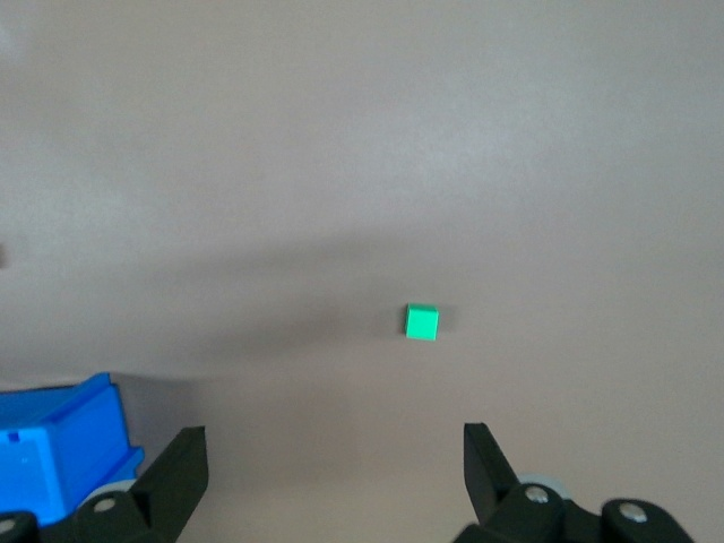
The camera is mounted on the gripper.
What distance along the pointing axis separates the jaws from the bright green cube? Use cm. 37.5 centimeters.
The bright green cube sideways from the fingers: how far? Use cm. Right 8.4 centimeters.
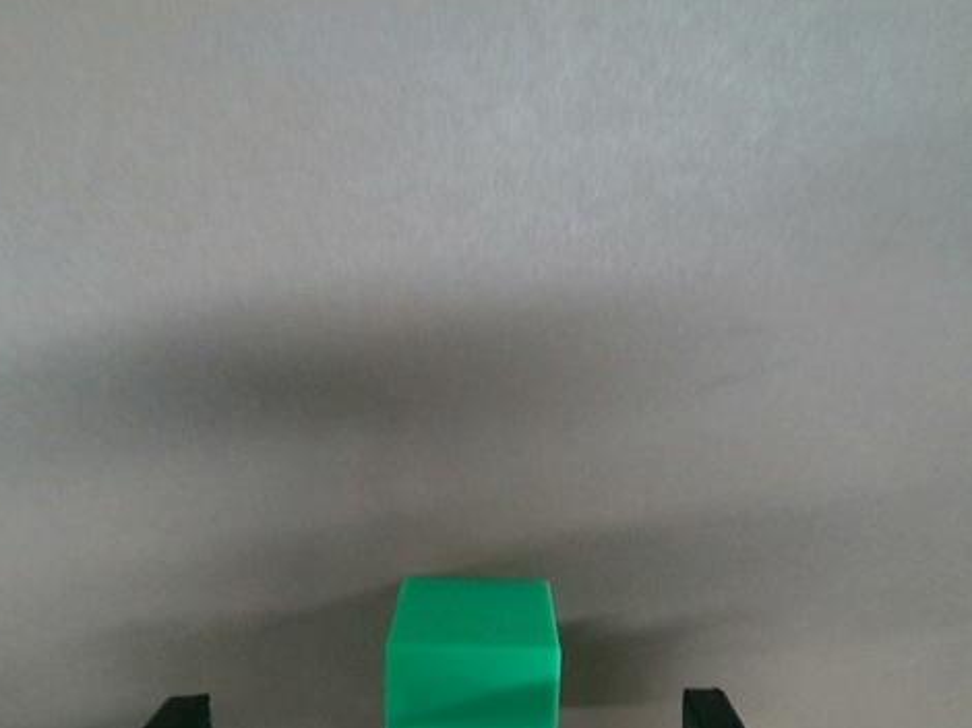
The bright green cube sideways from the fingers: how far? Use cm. Right 0.6 centimeters.
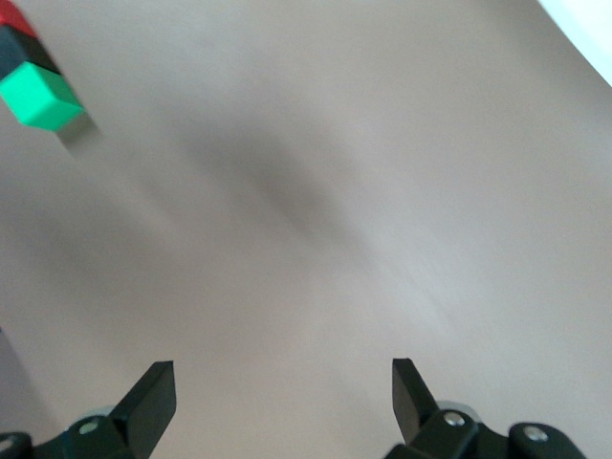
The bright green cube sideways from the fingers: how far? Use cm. Left 20.0 centimeters.
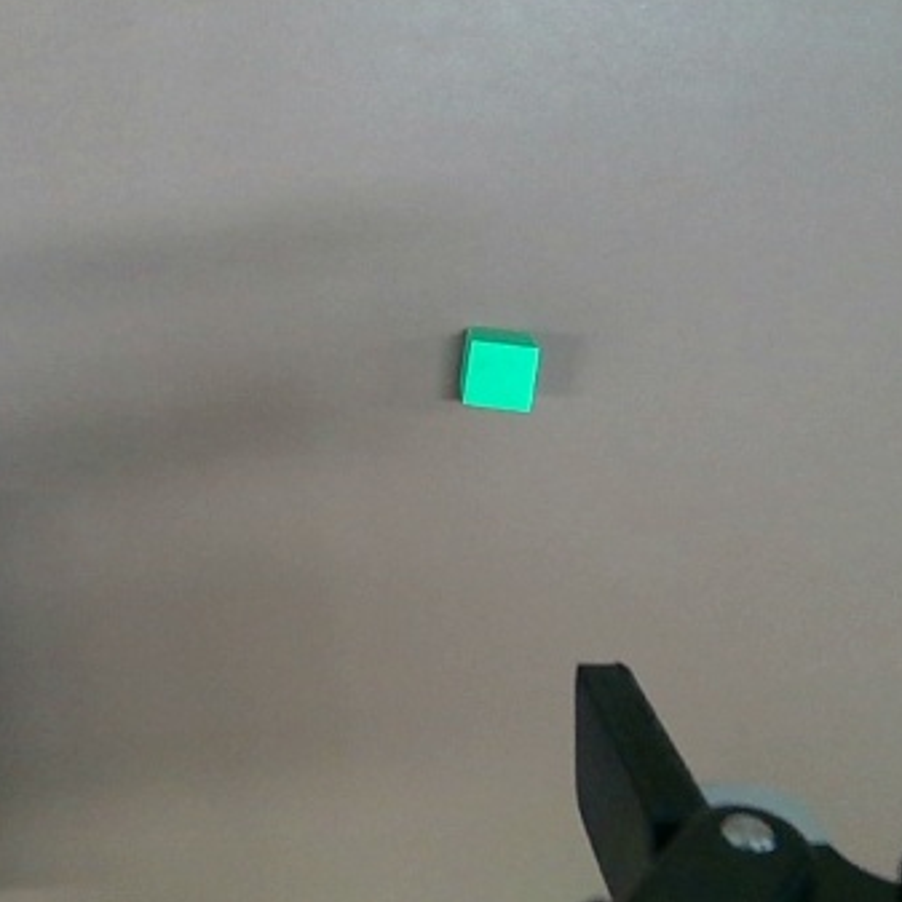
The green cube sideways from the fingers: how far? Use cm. Right 9.7 centimeters.
